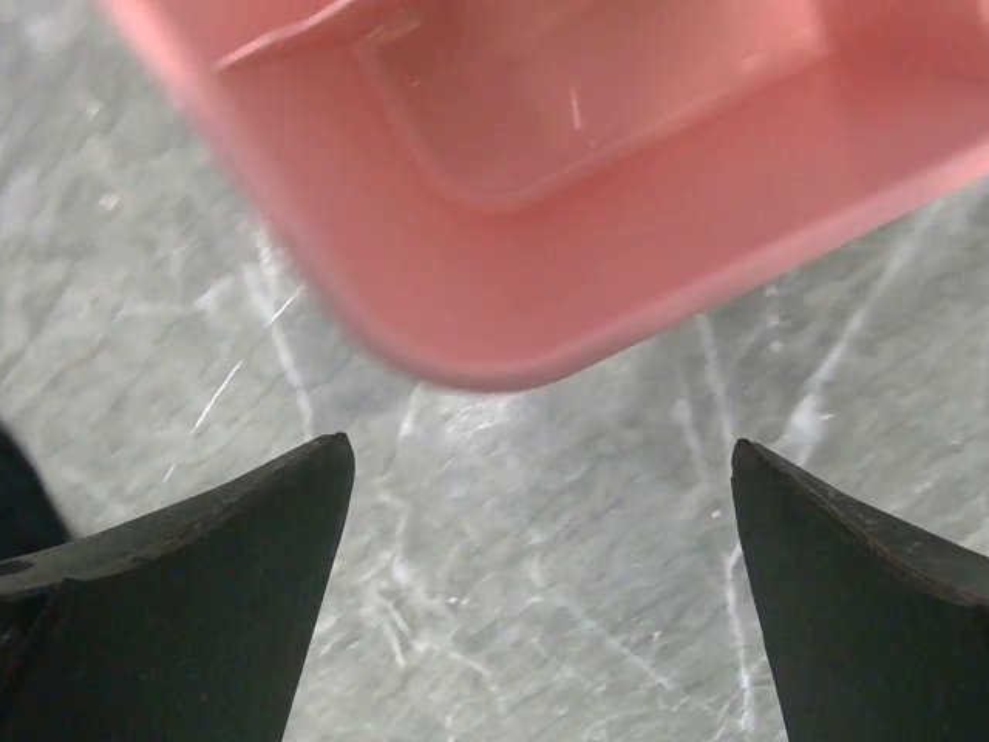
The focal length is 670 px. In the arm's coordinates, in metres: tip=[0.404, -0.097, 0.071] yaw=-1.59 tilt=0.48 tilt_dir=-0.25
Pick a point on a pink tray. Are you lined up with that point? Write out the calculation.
Pink tray: at (533, 170)
Spot straight below the gripper: (525, 352)
Error right in the image: about 0.003 m
Error up in the image: about 0.054 m
Image right, in the arm's axes = (cos(yaw), sin(yaw)) = (cos(-1.59), sin(-1.59)) = (-0.019, -1.000)
Image up, in the arm's axes = (-sin(yaw), cos(yaw)) = (1.000, -0.019)
Move = error right * image right + error up * image up = 0.003 * (-0.019, -1.000) + 0.054 * (1.000, -0.019) = (0.054, -0.004) m
Goal = tip + move = (0.404, -0.097) + (0.054, -0.004) = (0.458, -0.101) m
Length of the move = sqrt(0.054^2 + (-0.004)^2) = 0.054 m
Lined up (within 0.02 m)? 0.054 >= 0.02, so no
